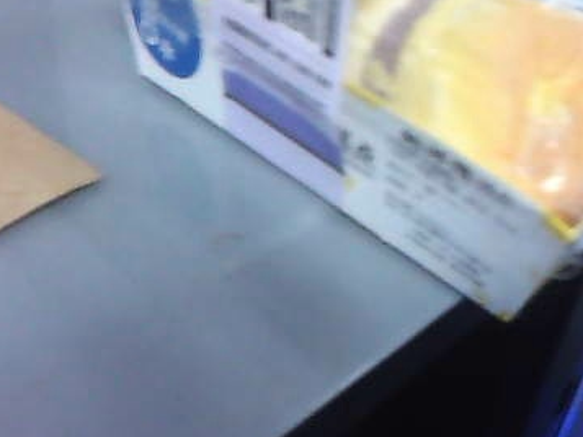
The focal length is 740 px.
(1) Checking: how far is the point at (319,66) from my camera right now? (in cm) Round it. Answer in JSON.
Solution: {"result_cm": 14}
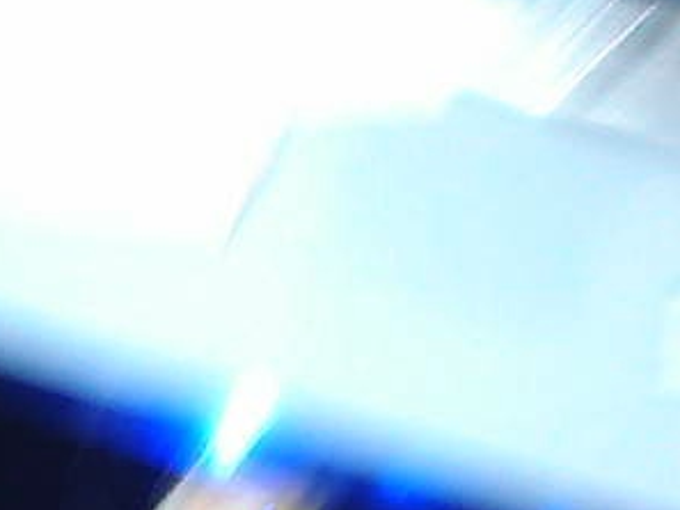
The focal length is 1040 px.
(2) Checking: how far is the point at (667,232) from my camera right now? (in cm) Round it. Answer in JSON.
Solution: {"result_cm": 37}
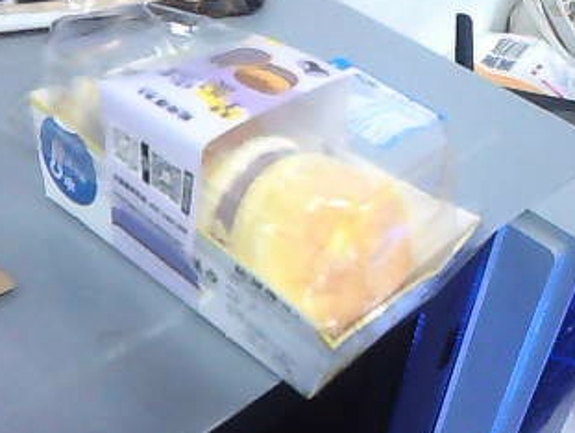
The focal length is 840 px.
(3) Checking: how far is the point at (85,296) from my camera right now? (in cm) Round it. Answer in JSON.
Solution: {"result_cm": 26}
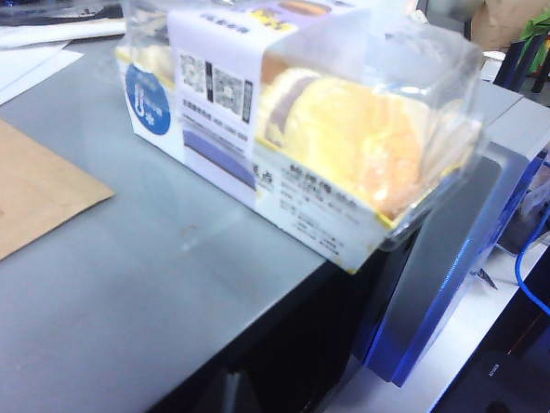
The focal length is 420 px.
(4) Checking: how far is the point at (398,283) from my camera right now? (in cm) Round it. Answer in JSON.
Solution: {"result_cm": 31}
